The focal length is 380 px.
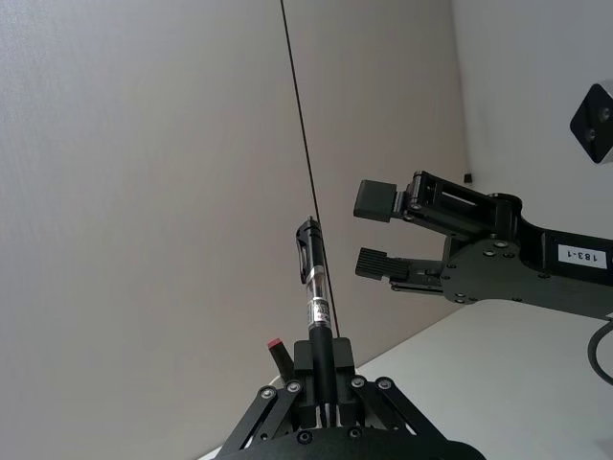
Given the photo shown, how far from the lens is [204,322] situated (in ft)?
1.473

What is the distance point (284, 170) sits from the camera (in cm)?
52.7

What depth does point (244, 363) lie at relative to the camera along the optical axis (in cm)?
47.8

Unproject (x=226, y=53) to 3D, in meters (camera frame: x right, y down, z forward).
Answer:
(-0.103, -0.217, 0.476)

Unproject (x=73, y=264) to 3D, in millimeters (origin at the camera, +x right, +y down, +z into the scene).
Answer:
(-232, 39, 371)

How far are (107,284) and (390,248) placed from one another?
436mm

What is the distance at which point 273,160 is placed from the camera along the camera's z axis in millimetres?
515

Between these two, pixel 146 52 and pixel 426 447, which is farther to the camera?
pixel 146 52

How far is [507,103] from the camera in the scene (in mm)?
699

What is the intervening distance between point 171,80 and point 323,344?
389 millimetres

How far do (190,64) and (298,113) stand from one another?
16.1 centimetres

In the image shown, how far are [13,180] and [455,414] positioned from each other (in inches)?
20.97

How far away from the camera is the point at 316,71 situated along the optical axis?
1.843 ft

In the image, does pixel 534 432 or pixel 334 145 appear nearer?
pixel 534 432

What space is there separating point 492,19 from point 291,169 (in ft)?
1.621

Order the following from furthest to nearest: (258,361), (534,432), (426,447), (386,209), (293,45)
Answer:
1. (293,45)
2. (258,361)
3. (534,432)
4. (386,209)
5. (426,447)

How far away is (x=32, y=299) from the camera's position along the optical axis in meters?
0.349

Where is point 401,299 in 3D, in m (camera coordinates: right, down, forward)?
(0.165, 0.132, 0.663)

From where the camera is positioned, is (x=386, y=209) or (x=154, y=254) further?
(x=154, y=254)

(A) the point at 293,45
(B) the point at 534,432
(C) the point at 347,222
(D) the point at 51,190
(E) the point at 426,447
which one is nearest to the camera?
(E) the point at 426,447

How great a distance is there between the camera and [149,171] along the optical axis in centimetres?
41.8

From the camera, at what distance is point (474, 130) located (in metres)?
0.769

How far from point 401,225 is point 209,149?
0.368m
